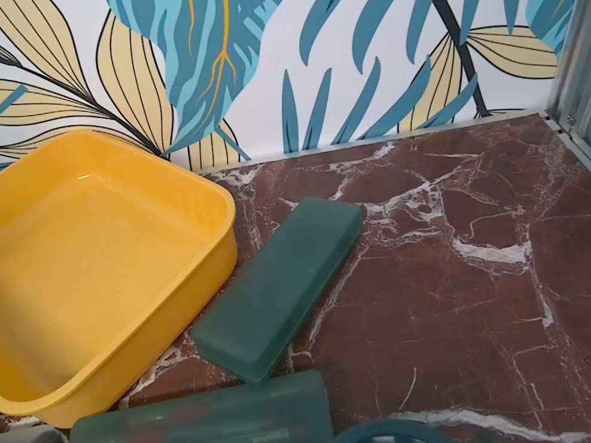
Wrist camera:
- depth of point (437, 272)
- Looks like 15.2 inches.
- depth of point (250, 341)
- Looks like 11.9 inches.
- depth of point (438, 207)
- Looks like 17.4 inches.
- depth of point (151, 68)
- Looks like 19.6 inches.
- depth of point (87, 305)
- Looks like 16.2 inches.
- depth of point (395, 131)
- Looks like 22.6 inches.
